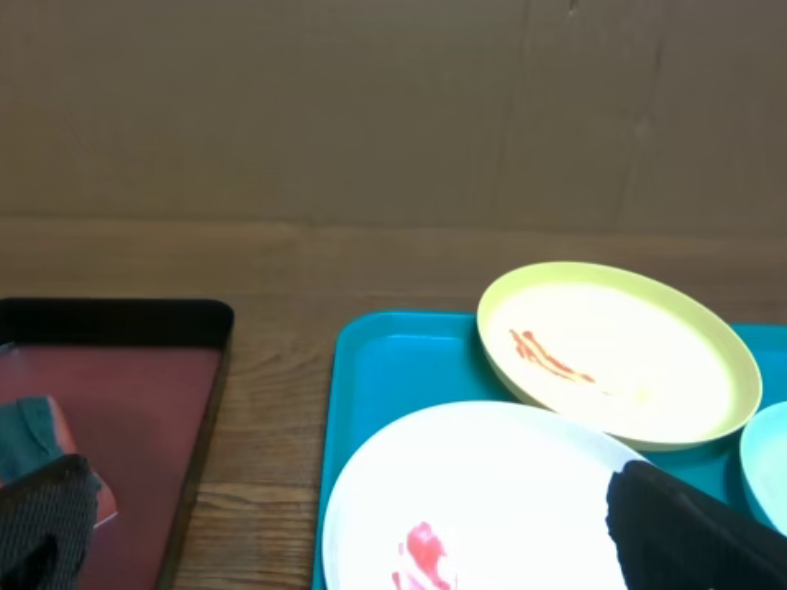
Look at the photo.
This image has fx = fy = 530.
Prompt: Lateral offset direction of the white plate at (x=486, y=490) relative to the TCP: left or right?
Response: Going by the photo, right.

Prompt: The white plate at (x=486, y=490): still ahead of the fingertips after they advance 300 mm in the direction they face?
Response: no

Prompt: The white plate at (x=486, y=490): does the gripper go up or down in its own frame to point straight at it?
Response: It's down in the gripper's frame.

